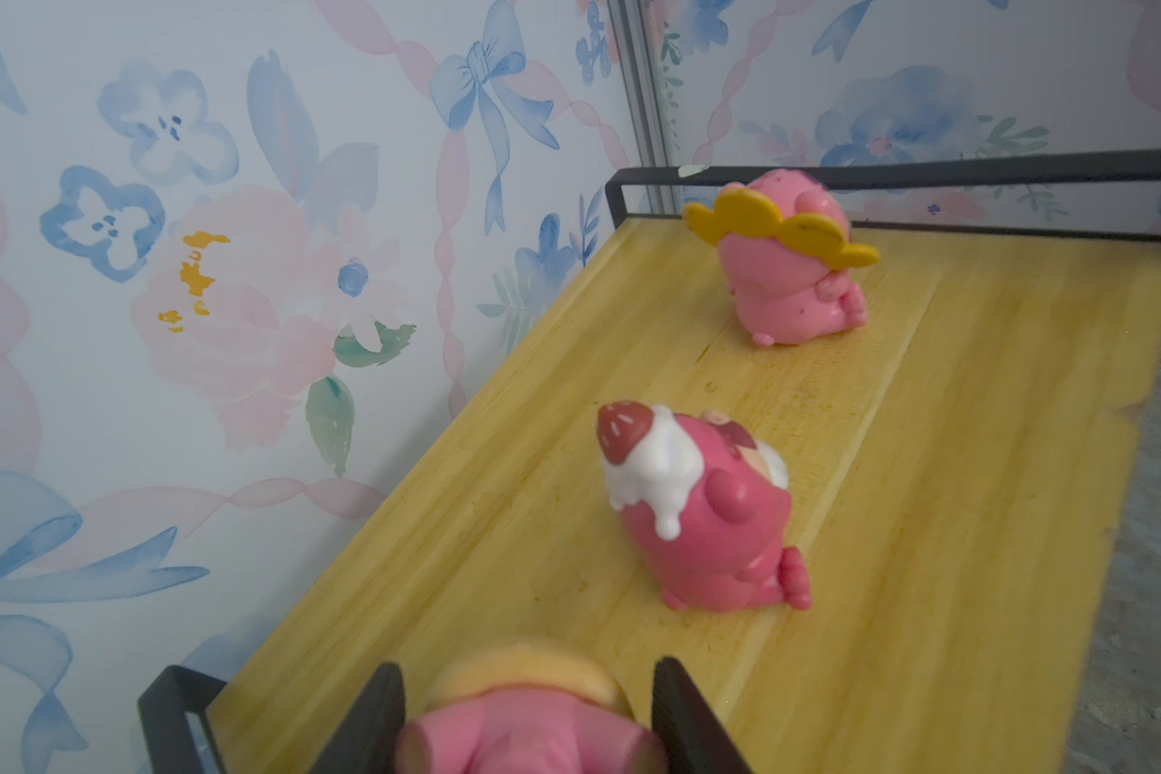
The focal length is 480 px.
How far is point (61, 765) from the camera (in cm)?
34.1
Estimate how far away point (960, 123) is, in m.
0.505
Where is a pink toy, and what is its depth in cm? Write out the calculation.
Location: (570, 760)
Edges: (400, 734), (654, 734)
Apparent size = 654 - 400 = 254 px
Real size ≈ 4.0 cm
Depth = focal length · real size / apparent size = 480 · 4.0 / 254 = 7.6 cm
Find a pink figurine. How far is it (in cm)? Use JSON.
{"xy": [698, 482], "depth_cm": 9.5}
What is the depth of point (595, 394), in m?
0.197
